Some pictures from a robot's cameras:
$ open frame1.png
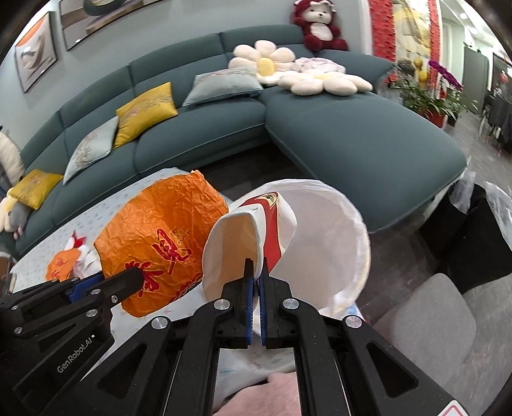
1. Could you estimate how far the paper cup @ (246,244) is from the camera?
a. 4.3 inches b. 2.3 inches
a. 4.3 inches
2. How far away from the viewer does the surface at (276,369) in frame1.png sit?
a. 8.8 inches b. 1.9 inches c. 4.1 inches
a. 8.8 inches
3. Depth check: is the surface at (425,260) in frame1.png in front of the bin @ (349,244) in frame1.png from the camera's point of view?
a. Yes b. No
b. No
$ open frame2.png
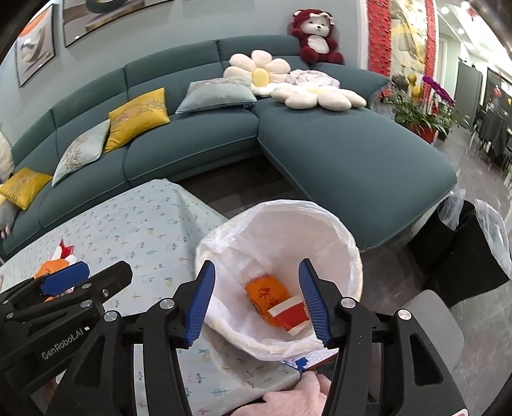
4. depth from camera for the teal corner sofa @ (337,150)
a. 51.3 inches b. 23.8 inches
b. 23.8 inches
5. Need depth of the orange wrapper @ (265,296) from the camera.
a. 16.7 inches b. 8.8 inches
a. 16.7 inches
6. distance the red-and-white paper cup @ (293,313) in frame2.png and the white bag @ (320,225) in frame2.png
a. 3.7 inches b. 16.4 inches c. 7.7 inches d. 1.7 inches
c. 7.7 inches
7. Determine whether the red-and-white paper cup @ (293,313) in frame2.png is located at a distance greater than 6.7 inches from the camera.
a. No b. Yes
b. Yes
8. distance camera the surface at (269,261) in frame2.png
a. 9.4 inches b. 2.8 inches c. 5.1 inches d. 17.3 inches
d. 17.3 inches
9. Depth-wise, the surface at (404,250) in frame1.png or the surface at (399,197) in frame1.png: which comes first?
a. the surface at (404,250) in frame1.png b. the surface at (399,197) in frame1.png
b. the surface at (399,197) in frame1.png
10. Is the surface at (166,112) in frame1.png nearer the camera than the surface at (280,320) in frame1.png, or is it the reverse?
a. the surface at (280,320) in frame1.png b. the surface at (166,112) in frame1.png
a. the surface at (280,320) in frame1.png
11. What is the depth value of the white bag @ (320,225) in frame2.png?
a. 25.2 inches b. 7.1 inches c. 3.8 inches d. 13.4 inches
d. 13.4 inches
